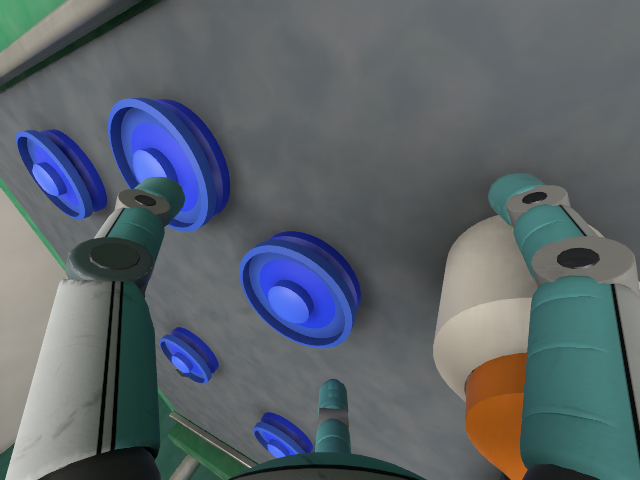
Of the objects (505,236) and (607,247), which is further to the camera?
(505,236)

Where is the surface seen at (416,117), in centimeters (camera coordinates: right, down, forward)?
(5.8, -7.4, 15.9)

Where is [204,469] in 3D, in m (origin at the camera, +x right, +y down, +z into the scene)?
(-0.569, 1.131, 1.300)

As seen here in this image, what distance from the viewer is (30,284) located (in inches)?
62.66

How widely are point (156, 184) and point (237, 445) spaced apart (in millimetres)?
962

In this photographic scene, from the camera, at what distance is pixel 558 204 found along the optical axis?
0.099m

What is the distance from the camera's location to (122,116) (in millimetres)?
242

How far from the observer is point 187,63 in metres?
0.213

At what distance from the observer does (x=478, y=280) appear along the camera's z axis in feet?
0.415

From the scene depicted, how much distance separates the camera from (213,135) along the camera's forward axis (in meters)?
0.238

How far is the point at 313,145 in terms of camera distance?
19.9 cm

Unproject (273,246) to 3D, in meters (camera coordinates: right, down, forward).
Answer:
(-0.040, 0.006, 0.227)

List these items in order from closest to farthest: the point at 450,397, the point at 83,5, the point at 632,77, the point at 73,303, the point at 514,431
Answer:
1. the point at 73,303
2. the point at 514,431
3. the point at 632,77
4. the point at 83,5
5. the point at 450,397

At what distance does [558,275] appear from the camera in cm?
7.5

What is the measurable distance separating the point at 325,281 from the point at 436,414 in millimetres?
210

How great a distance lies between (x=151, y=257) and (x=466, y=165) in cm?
17.0

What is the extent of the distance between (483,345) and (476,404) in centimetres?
2.3

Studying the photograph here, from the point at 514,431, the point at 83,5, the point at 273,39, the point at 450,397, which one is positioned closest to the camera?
the point at 514,431

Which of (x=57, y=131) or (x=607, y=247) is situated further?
(x=57, y=131)

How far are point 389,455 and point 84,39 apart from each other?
2.078 ft

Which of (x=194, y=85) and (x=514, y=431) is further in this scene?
(x=194, y=85)

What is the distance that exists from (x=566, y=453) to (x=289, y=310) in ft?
0.705

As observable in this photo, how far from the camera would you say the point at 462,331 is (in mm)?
118
